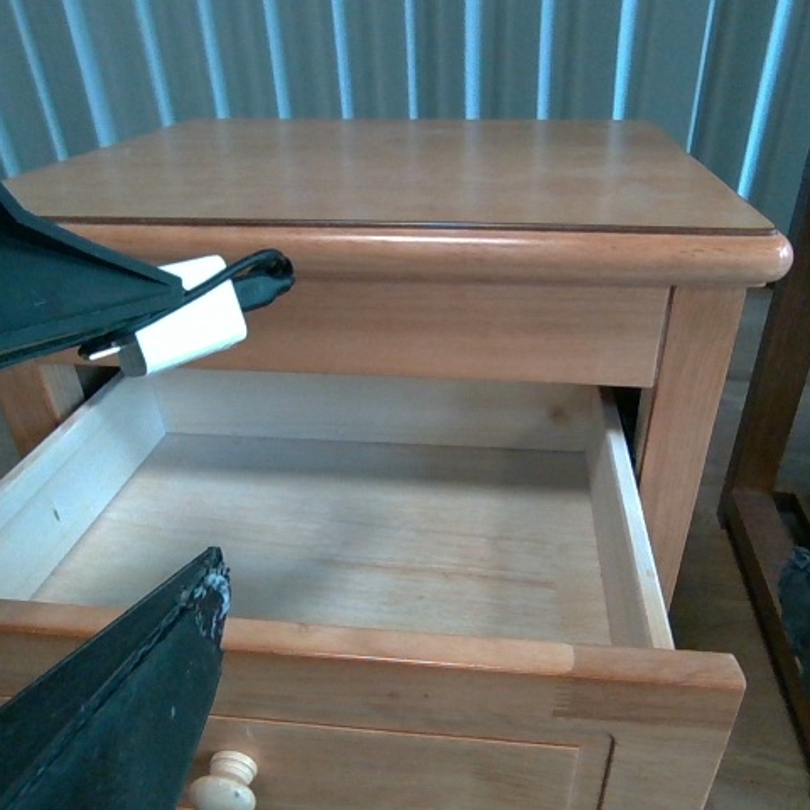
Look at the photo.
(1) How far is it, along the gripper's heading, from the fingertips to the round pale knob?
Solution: Around 7 cm forward.
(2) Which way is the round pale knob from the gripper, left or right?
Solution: Pretty sure it's left.
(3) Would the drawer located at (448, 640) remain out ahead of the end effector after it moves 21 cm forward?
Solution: No
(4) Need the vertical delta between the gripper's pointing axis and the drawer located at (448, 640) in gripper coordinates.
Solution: The drawer located at (448, 640) is 12 cm down.
